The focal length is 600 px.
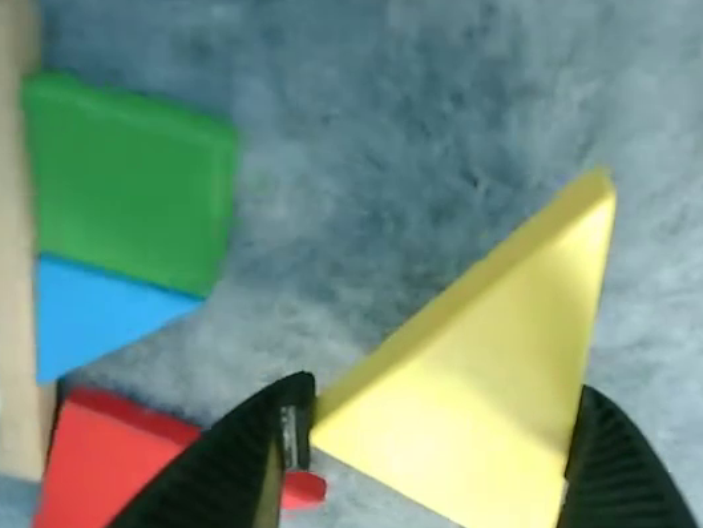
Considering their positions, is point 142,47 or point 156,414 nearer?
point 142,47

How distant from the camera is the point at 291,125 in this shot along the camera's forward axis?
11.0cm

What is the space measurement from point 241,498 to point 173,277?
0.049 meters

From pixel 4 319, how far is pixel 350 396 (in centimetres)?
7.9

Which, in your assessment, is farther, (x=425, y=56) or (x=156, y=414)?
(x=156, y=414)

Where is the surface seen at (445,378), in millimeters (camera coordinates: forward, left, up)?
(103, -16, -20)

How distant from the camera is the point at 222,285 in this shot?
0.131 m

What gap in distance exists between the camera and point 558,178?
0.361ft

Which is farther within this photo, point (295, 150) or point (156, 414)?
point (156, 414)

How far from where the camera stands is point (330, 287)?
0.128m

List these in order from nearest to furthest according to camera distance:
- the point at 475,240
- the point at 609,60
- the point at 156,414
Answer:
1. the point at 609,60
2. the point at 475,240
3. the point at 156,414

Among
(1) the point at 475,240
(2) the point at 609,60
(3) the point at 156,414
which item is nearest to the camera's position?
(2) the point at 609,60

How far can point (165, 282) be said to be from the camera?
12.2 cm

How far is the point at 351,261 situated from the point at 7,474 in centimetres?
10.9

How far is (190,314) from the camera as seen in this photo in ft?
0.447

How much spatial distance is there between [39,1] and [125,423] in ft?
0.305

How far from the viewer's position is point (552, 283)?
93 millimetres

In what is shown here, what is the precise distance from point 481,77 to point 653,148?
0.033 meters

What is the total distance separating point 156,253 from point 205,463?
0.044 meters

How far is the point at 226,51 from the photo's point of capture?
0.344ft

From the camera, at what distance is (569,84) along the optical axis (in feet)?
0.332

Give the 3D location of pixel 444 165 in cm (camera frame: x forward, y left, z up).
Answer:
(11.1, -1.7, 1.8)

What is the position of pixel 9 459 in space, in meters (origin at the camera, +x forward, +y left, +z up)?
(0.155, 0.087, -0.050)
